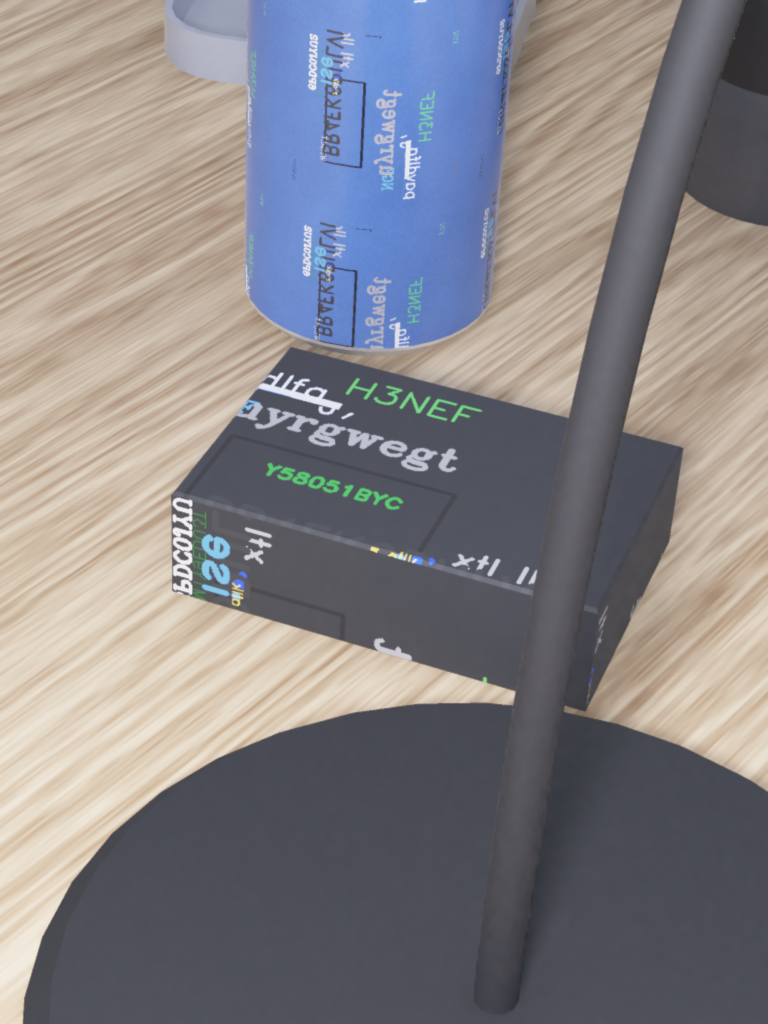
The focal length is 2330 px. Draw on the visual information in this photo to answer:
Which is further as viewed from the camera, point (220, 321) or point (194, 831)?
point (220, 321)

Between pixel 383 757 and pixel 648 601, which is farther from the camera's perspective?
pixel 648 601

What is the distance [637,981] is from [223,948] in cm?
7.3

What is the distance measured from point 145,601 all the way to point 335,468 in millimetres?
52

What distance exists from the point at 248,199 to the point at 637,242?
29.1cm

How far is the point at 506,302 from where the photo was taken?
0.625 m

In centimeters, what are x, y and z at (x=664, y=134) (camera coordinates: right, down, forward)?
(3.7, -5.0, 30.9)

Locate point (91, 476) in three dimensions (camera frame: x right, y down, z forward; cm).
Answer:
(-7.0, -0.8, 55.3)

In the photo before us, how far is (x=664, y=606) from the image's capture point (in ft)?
1.719

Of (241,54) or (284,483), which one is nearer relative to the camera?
(284,483)

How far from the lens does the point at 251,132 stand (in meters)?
0.582

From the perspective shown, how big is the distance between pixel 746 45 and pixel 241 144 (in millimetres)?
152

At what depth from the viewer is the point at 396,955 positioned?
1.355 ft

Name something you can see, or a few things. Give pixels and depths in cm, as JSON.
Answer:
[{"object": "box", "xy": [409, 519], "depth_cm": 49.9}]

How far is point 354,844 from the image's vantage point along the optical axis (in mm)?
435

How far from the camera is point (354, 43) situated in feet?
1.785

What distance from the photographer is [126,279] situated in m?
0.625

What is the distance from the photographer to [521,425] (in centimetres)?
52.9
